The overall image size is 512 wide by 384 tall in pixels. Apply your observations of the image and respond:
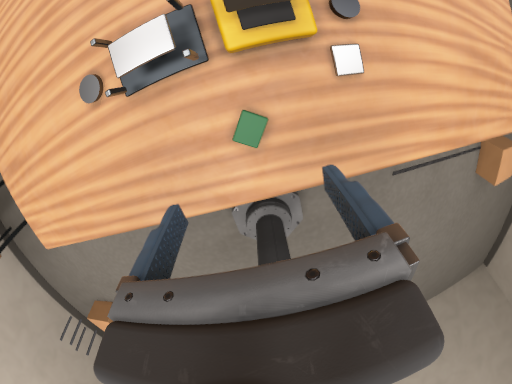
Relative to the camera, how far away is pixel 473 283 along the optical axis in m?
2.300

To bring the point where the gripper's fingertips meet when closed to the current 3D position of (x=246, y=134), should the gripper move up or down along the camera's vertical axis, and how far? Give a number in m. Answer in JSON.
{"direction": "up", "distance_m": 0.097}

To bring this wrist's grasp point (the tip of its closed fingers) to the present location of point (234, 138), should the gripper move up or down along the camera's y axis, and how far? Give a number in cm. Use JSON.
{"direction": "up", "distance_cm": 9.1}

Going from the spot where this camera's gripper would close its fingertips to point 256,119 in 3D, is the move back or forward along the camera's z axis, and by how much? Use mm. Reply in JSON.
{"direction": "forward", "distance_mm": 164}

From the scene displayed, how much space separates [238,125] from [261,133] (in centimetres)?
4.0

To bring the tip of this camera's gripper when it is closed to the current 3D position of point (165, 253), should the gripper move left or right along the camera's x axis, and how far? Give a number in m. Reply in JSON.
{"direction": "left", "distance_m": 0.052}

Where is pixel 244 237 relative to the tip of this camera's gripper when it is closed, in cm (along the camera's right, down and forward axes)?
(-8.1, 33.2, 135.7)

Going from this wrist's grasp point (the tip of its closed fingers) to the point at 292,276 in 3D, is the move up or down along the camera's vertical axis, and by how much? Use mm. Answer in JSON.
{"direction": "down", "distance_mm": 23}

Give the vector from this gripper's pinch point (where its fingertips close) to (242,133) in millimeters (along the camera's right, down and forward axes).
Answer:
(-18, -98, 175)

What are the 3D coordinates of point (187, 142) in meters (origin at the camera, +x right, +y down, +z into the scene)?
(-0.120, -0.087, 0.345)

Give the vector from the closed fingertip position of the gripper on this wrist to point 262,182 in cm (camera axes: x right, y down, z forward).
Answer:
(1.6, -2.1, 23.6)

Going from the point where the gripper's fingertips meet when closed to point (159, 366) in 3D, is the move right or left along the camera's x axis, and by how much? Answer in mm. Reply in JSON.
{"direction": "left", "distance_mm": 23}

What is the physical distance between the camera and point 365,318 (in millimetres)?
41

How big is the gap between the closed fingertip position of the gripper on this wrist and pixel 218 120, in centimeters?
22.1

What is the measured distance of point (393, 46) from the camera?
25.7 centimetres

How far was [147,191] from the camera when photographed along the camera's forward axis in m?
0.390

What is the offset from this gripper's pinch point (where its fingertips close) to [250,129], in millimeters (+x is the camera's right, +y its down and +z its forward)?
(-5, -104, 172)

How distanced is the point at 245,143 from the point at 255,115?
0.050 metres

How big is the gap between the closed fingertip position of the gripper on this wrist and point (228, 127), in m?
0.217
